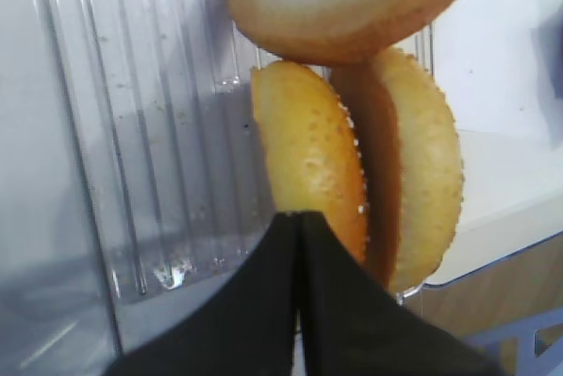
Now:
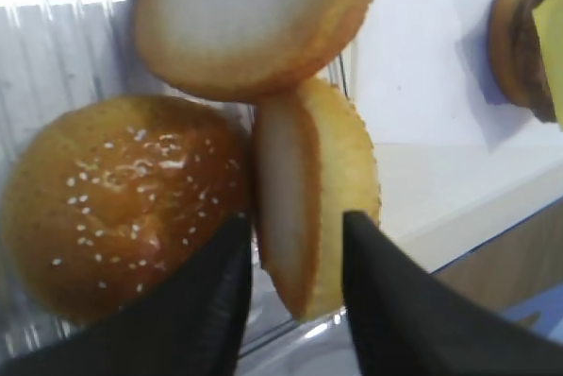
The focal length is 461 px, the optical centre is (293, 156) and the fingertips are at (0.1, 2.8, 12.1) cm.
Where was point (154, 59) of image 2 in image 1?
[245, 16]
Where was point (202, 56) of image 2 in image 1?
[293, 11]
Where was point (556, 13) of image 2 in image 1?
out of view
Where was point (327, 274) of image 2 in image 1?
[410, 251]
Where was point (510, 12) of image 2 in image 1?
out of view
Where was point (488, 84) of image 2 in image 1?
[560, 78]
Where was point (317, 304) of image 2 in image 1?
[398, 280]
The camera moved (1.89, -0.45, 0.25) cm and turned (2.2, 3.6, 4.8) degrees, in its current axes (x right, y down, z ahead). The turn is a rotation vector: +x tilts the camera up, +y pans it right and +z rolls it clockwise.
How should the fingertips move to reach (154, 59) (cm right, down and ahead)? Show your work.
Match in image 1: (245, 16)
Lens distortion: small
Corrected for the turn = (245, 16) rotated by (-2.2, -3.6, -4.8) degrees = (205, 40)
Disparity in x = 205 - 154 = 51 px
Pixels from centre = 205 - 293 = -88 px
Depth = (focal length * move right - pixels from centre * move ahead) / disparity = (461 * 1.89 - (-88) * 0.25) / 51 = (871.29 - (-22)) / 51 = 893.29 / 51 = 17.5 cm
Right of the camera = (x - centre x) * depth / focal length = (154 - 293) * 17.5 / 461 = -5.3 cm
Down from the camera = (y - centre y) * depth / focal length = (59 - 156) * 17.5 / 461 = -3.7 cm
Offset = (right, down, depth) - fingertips = (-5.3, -3.7, 17.5) - (0.1, 2.8, 12.1) = (-5.4, -6.5, 5.4) cm
Would closing now pinch that exact spot? no
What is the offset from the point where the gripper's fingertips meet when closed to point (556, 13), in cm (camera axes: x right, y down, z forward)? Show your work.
Match in image 1: out of view, so can't triangulate
Depth by eye ≈ 28.6 cm
Right of the camera ≈ 16.2 cm
Down from the camera ≈ -8.7 cm
Offset = (right, down, depth) - fingertips = (16.2, -8.7, 28.6) - (0.1, 2.8, 12.1) = (16.1, -11.5, 16.5) cm
Would closing now pinch that exact spot? no
